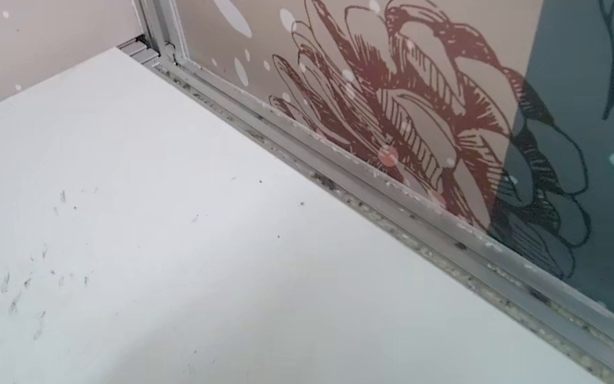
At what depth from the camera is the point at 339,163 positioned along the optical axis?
402mm

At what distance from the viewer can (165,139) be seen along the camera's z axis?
1.193 ft

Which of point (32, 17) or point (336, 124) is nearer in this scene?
point (336, 124)

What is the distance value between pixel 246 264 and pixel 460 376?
0.408 ft

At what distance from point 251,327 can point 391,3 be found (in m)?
0.20

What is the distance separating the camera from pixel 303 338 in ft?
0.79

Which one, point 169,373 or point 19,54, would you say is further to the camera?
point 19,54

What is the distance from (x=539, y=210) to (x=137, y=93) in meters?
0.34

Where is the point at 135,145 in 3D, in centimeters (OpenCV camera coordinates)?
(-14.5, -3.7, 36.1)

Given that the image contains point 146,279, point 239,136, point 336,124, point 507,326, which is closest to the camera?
point 507,326

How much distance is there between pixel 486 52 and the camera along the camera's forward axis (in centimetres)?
26.1

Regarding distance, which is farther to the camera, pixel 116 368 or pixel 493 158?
pixel 493 158

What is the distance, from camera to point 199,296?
26.0 centimetres

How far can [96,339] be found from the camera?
244mm

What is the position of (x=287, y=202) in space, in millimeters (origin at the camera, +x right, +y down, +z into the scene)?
(-15, 6, 306)

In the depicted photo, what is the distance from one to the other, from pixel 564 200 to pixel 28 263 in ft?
1.09

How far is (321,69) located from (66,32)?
31.1 centimetres

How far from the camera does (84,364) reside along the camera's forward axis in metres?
0.23

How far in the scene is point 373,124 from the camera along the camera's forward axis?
36.1 centimetres

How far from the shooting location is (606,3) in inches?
8.20

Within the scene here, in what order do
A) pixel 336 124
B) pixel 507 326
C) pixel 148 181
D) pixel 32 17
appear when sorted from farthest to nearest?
pixel 32 17, pixel 336 124, pixel 148 181, pixel 507 326

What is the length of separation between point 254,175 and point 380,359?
0.489ft

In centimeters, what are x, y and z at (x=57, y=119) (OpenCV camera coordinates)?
(-23.7, -6.4, 39.6)
